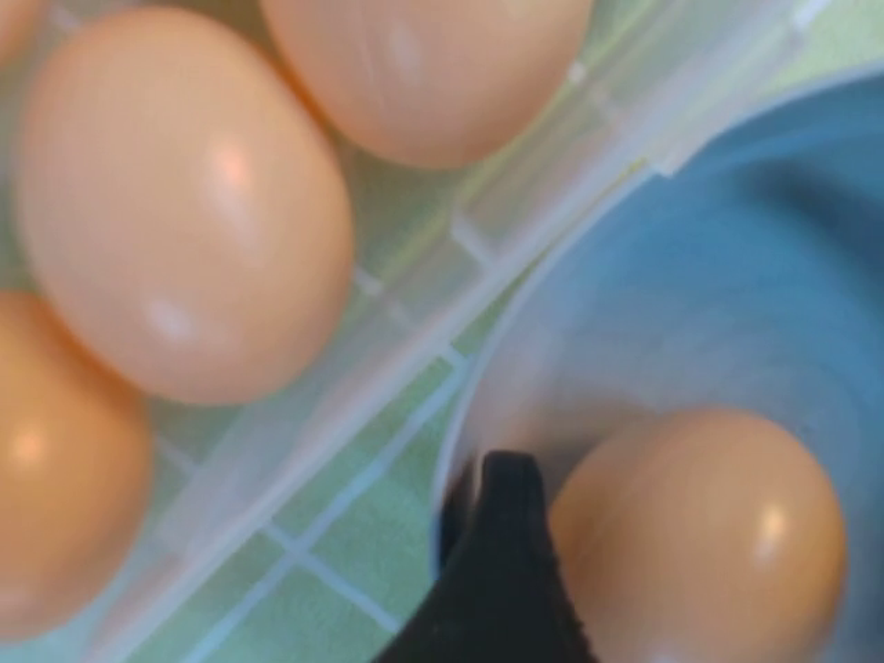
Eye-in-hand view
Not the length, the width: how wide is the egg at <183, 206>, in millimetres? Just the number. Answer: 44
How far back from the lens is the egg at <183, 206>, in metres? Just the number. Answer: 0.108
